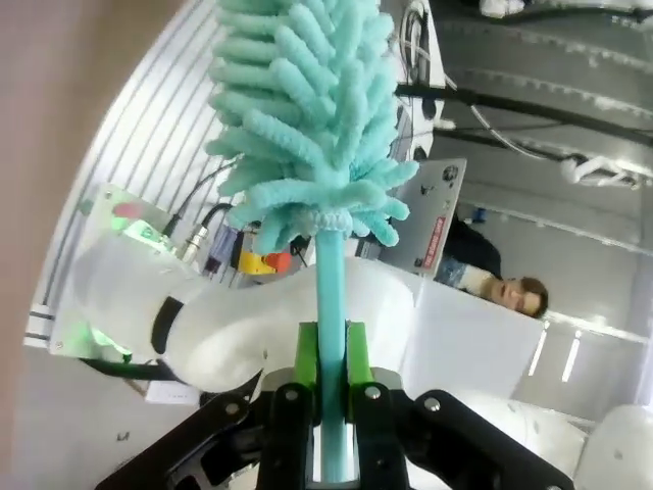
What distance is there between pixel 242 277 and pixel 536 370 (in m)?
2.27

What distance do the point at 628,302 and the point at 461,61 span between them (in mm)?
2365

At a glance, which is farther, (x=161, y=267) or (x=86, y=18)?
(x=161, y=267)

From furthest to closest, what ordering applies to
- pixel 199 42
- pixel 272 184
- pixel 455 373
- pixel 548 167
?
pixel 548 167 → pixel 455 373 → pixel 199 42 → pixel 272 184

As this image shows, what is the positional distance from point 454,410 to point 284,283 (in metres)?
0.25

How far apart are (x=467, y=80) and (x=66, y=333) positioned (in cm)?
319.2

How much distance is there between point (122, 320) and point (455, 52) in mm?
3379

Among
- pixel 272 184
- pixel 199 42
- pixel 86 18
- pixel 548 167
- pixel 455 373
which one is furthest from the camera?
pixel 548 167

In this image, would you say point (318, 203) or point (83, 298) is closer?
point (318, 203)

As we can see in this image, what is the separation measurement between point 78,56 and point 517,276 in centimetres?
264.2

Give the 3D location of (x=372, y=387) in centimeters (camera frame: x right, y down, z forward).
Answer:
(1.4, 4.2, 10.9)

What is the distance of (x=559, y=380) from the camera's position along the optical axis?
6.781 feet

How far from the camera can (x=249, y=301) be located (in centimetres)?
32.4

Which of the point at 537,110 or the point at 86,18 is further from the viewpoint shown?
the point at 537,110

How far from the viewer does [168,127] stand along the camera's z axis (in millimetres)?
479

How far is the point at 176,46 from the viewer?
440mm

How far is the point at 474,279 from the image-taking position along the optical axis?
163.8 cm

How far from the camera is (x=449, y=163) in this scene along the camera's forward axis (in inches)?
39.60

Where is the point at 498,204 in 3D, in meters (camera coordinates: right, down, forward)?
(1.265, -0.337, 2.524)

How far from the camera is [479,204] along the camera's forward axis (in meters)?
2.58

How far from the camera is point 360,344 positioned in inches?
5.15

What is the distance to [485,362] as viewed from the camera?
0.66m

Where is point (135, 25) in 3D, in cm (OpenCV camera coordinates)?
(-17.0, -19.9, 25.4)
